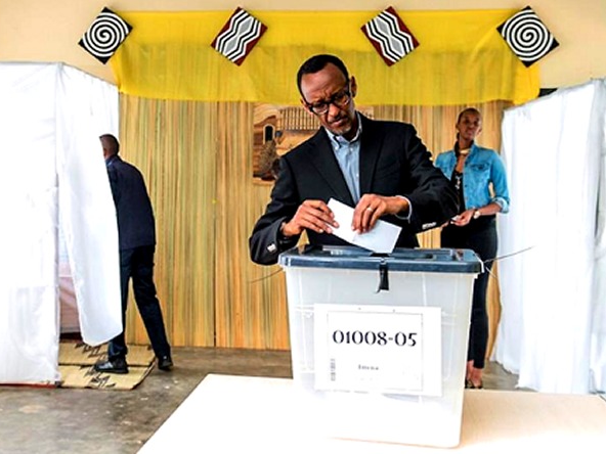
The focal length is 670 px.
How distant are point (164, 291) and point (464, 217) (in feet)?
7.35

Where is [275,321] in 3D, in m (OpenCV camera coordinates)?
(-0.19, 0.65, 4.62)

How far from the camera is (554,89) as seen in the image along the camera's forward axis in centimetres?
444

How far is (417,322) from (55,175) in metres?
2.99

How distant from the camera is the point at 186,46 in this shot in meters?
4.53

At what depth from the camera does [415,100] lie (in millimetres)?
4395

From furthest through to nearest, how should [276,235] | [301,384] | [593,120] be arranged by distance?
[593,120]
[276,235]
[301,384]

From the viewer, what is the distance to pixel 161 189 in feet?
15.2

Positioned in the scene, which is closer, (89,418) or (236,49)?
(89,418)

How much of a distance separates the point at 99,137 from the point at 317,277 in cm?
313

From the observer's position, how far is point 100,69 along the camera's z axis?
4.69m

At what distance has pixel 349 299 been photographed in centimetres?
95

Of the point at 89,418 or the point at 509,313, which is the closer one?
the point at 89,418

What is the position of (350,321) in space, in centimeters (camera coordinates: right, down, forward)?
(7, 13, 95)

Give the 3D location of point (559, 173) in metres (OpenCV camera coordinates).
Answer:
(1.26, -0.26, 3.33)

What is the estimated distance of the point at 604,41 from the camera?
174 inches

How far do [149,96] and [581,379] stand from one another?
318 centimetres

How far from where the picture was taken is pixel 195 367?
4.17 m

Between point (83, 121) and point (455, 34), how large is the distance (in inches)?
94.9

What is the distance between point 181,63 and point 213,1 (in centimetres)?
49

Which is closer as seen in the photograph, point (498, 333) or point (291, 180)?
point (291, 180)

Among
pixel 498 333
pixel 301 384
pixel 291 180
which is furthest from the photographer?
pixel 498 333

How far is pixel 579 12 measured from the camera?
14.5 feet
